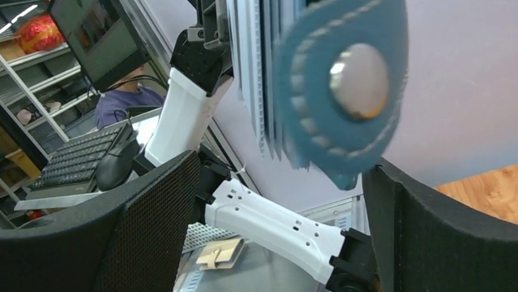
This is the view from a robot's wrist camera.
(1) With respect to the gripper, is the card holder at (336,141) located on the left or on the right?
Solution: Right
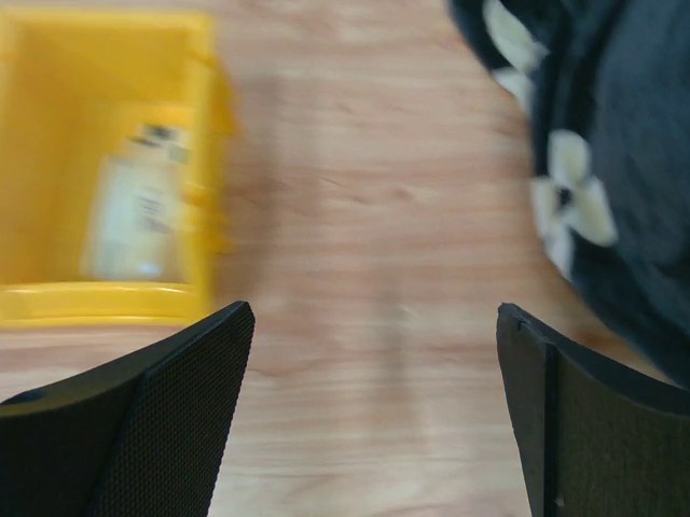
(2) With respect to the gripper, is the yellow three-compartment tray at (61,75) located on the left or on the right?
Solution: Left
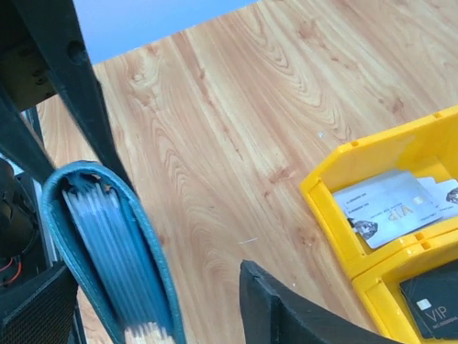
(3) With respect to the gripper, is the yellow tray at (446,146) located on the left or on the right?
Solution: Right
